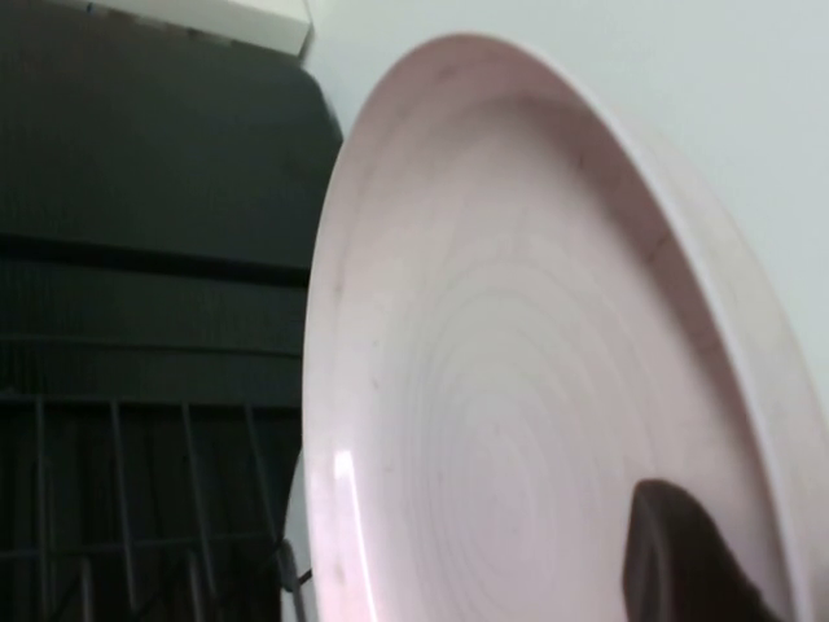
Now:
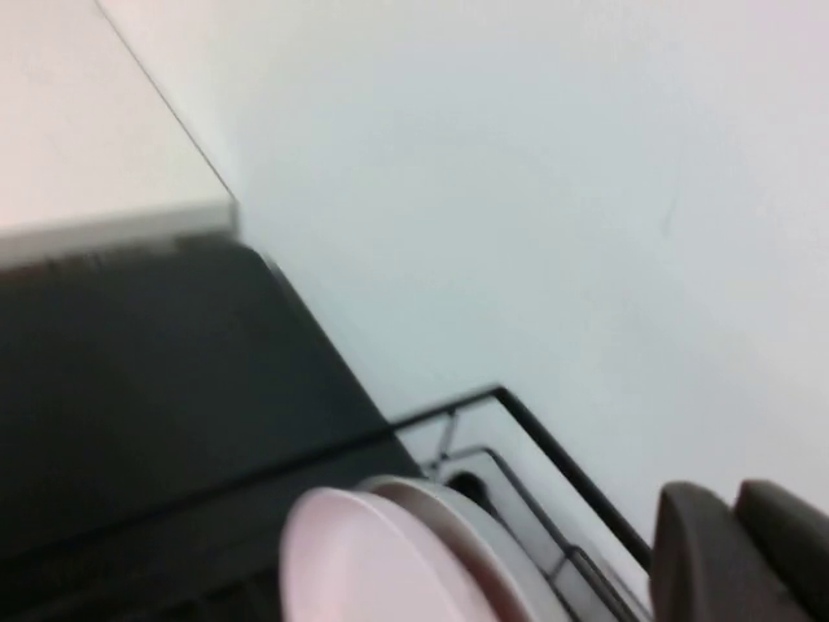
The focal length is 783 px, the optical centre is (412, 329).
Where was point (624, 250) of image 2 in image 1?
out of view
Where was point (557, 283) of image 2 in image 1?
[722, 150]
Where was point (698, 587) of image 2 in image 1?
on the gripper
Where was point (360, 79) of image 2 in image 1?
out of view
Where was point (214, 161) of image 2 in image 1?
out of view
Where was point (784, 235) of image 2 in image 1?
out of view
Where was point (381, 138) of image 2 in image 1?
out of view
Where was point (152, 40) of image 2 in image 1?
out of view
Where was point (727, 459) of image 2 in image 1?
out of view
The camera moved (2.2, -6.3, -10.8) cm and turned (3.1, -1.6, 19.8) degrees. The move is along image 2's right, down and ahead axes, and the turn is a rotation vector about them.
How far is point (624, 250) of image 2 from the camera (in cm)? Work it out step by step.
Match in image 1: out of view, so can't triangulate
Estimated depth ≈ 35.4 cm
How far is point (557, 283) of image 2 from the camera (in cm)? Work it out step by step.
Match in image 1: (722, 150)
Lens distortion: small
Corrected for the turn = (722, 150) rotated by (-3.1, 1.6, -19.8) degrees = (671, 94)
Shift in y = 94 - 283 = -189 px
Pixels from centre = 94 - 329 = -235 px
Depth = (focal length × move down - pixels from centre × move ahead) / shift = (783 × (-6.3) - (-235) × (-10.8)) / (-189) = (-4932.9 - 2538) / (-189) = -7470.9 / (-189) = 39.5 cm
